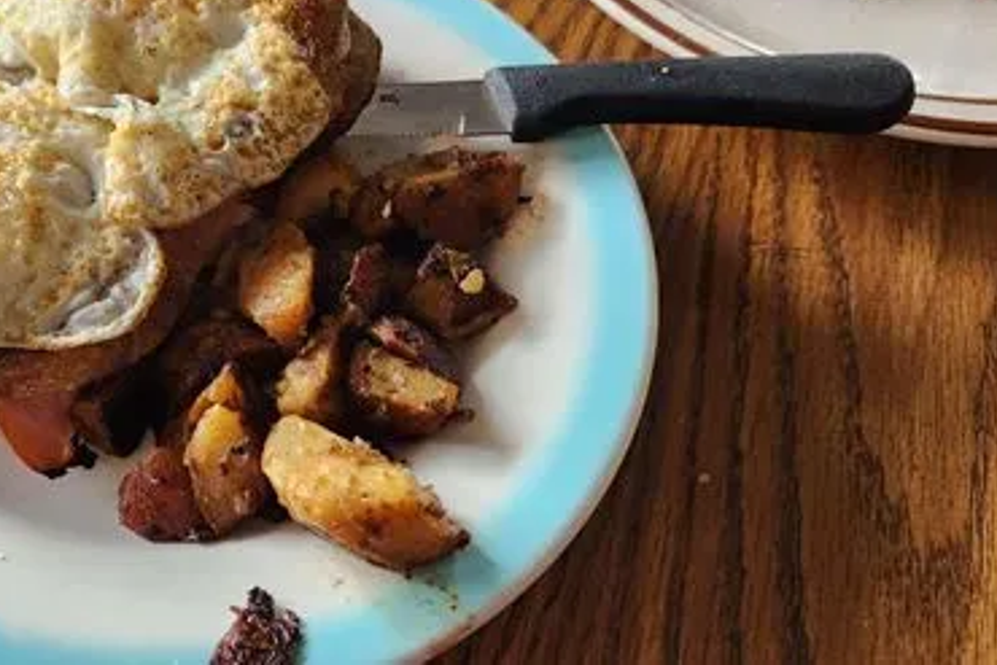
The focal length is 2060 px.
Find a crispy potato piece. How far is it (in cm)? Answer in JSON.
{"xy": [357, 496], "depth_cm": 43.0}
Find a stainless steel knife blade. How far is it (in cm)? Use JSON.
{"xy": [432, 111], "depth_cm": 51.8}
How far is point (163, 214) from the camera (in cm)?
47.3
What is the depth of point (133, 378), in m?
0.478
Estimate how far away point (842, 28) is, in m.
0.588
